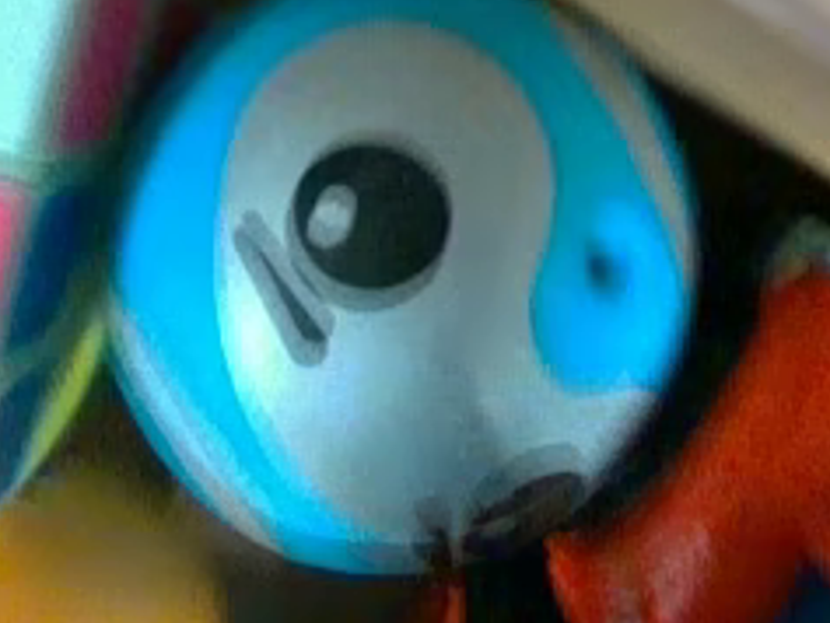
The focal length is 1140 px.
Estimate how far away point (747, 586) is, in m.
0.09
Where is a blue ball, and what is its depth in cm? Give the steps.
Position in the image: (404, 257)
Opposite edges: (128, 212), (684, 323)
Size in the image = sqrt((684 - 128)^2 + (323 - 212)^2) = 567 px
Physical size ≈ 4.9 cm
Distance = focal length * physical size / size in the image = 1140 * 4.9 / 567 = 9.9 cm
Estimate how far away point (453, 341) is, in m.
0.10
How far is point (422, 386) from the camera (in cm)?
9.6
